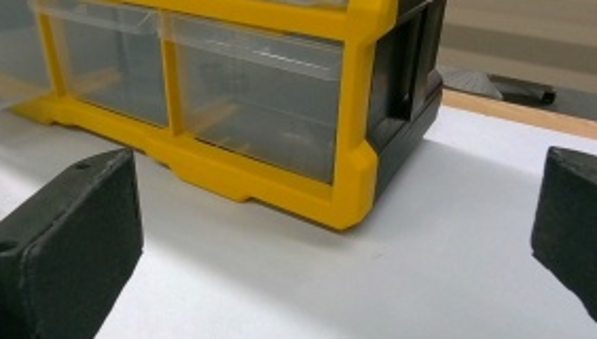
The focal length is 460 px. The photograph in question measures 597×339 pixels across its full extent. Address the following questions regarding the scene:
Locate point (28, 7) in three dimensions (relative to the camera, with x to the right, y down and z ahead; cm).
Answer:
(-18.7, -11.2, 30.9)

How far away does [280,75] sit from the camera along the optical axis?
0.24m

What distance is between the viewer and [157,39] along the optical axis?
0.27m

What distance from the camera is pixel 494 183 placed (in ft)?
1.00

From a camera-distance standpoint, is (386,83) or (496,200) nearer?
(386,83)

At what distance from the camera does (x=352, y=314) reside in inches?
8.26

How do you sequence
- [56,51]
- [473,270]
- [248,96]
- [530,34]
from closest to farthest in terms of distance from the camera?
[473,270] < [248,96] < [56,51] < [530,34]

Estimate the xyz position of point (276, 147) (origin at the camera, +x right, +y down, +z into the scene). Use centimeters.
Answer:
(-1.3, -1.3, 26.4)

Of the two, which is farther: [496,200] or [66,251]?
[496,200]

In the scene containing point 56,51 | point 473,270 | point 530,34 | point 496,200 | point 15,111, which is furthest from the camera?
point 530,34

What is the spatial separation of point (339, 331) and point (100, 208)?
14.5 cm

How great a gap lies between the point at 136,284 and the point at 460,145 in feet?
0.82

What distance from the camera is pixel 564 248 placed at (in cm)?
9.2

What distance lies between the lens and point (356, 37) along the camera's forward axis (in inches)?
7.69

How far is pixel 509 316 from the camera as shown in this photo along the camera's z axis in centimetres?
21.0

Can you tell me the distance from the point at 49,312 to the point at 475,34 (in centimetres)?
145.6

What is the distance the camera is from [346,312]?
0.691ft

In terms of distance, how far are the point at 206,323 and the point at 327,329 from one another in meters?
0.05

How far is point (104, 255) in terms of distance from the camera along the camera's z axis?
3.25 inches

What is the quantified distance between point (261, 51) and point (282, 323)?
12.6cm

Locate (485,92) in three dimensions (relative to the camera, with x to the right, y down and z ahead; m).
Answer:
(0.692, -0.286, 1.680)

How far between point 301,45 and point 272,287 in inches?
4.53

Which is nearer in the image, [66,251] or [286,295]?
[66,251]
